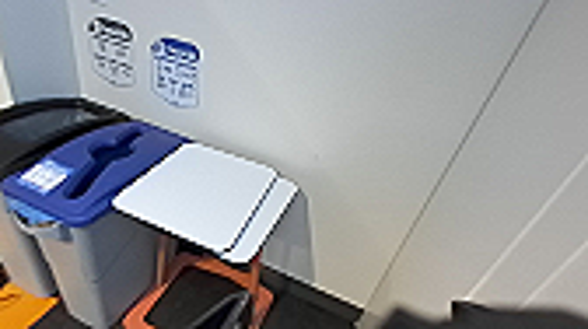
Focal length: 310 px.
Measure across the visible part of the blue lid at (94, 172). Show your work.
Physical size ≈ 49.2 cm
Endpoints: (36, 208), (165, 130)
Size in pixels = √((165 − 36)² + (208 − 130)²) = 151 px
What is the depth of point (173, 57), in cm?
111.5
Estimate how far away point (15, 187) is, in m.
0.870
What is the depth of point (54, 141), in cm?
101.4
